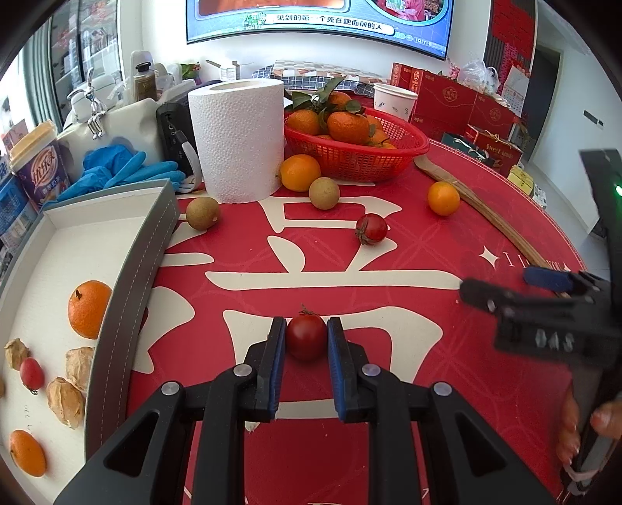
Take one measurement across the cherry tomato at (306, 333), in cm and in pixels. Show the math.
True span ≈ 2.5 cm
Edge pixels: (306, 311), (306, 361)
Span in pixels = 361 - 311 = 50 px
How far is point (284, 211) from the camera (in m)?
0.192
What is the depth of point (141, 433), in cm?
4.4
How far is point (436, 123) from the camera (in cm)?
105.1
